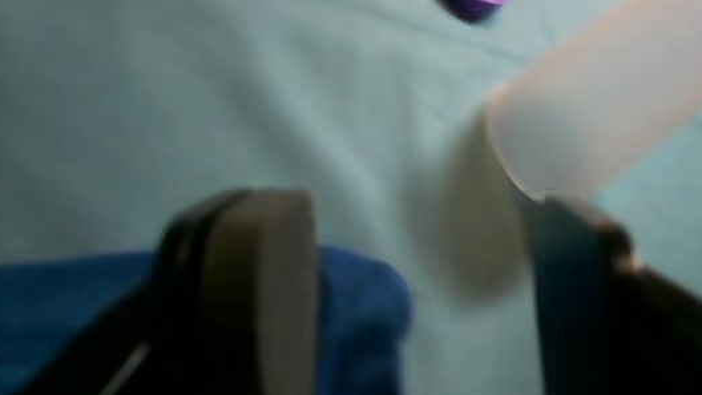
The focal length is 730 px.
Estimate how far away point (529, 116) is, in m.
0.378
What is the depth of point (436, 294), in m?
0.338
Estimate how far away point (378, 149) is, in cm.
34.8
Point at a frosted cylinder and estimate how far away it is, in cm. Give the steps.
Pixel: (621, 84)
Endpoints: (598, 18), (676, 129)
Apparent span = √((676 − 598)² + (129 − 18)²) = 136 px
Actual span ≈ 6.4 cm
Depth = focal length × actual span / apparent span = 730 × 6.4 / 136 = 34.4 cm
